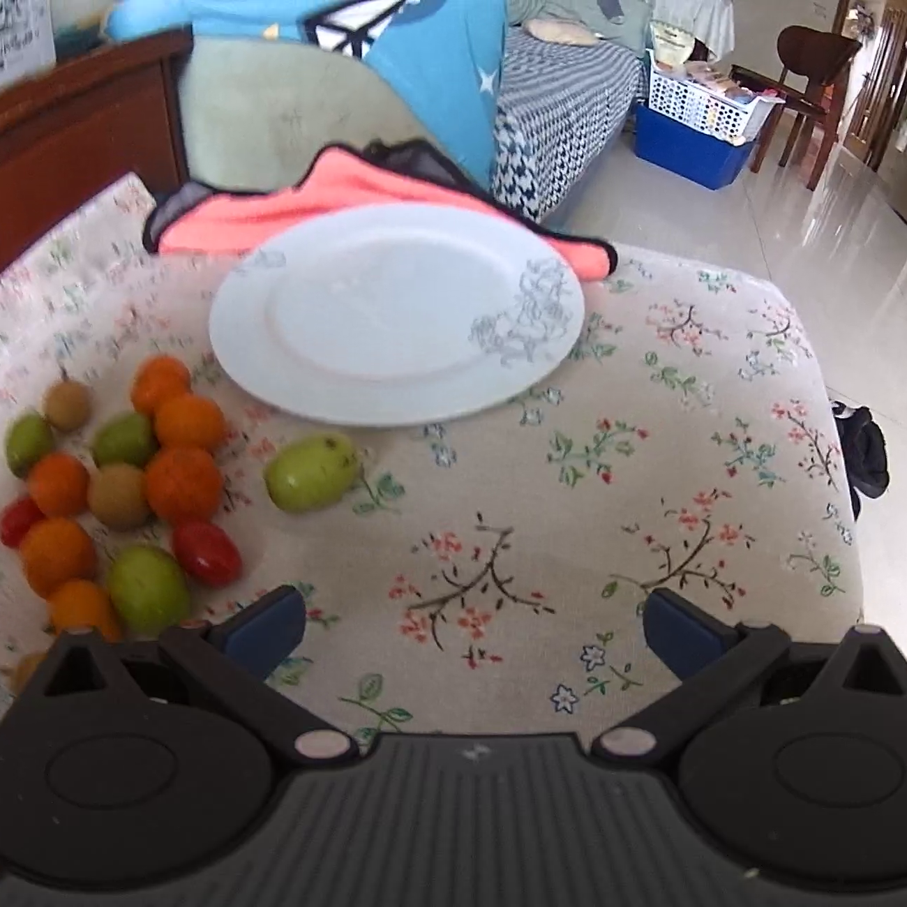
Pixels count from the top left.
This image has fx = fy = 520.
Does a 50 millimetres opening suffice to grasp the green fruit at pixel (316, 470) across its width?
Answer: yes
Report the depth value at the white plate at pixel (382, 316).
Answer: 269 millimetres
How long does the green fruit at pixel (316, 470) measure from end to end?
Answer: 36 millimetres
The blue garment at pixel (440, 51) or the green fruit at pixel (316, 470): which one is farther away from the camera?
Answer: the blue garment
